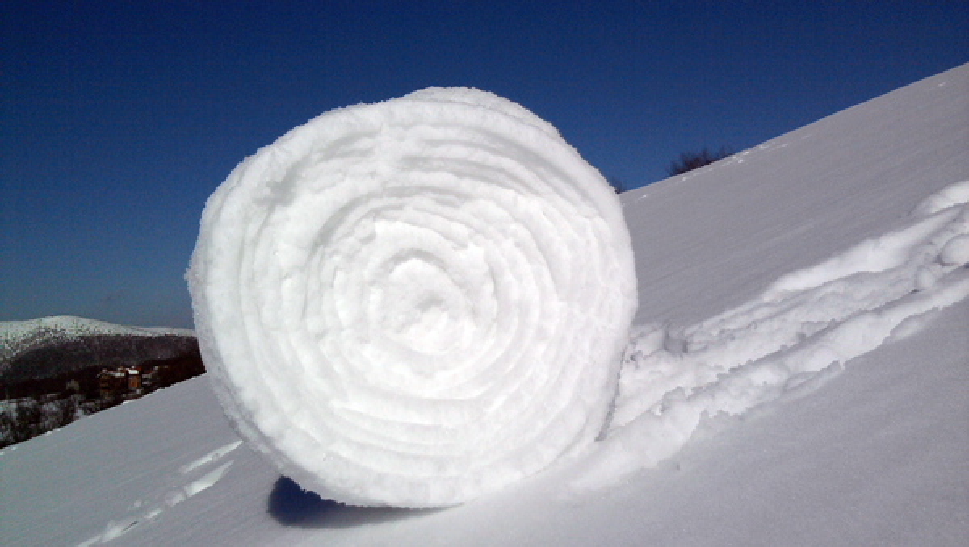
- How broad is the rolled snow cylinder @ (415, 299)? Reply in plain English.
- The true width of the rolled snow cylinder @ (415, 299) is 700 mm.
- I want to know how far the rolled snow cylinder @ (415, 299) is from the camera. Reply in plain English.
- The rolled snow cylinder @ (415, 299) is at a depth of 1130 mm.
